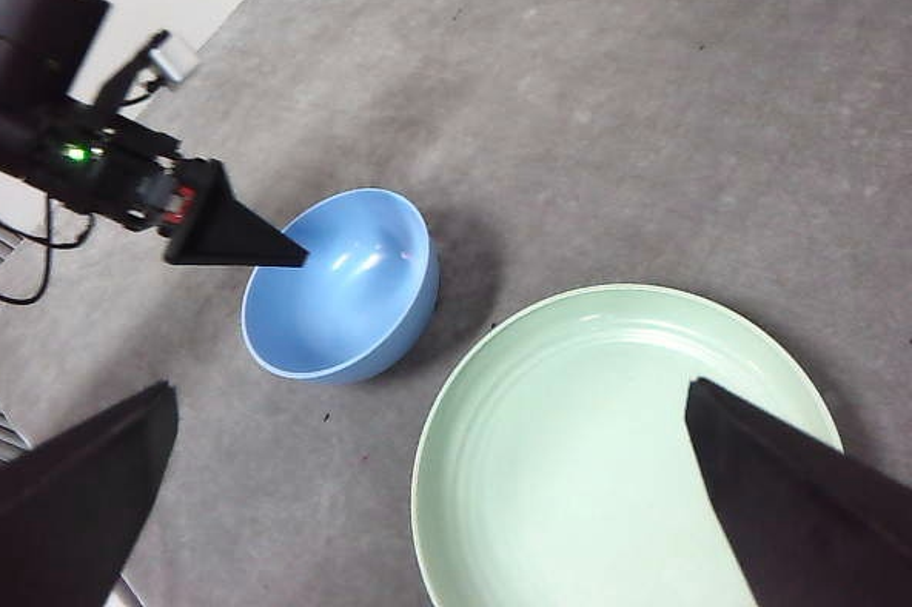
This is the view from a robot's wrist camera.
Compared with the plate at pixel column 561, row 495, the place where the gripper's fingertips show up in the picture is higher.
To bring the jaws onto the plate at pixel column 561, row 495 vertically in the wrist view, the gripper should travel 0.172 m down.
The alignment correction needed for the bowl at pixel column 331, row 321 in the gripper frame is 0.066 m left and 0.149 m down.
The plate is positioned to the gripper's right.
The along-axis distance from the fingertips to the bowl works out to 0.306 m.
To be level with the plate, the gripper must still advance 0.170 m.
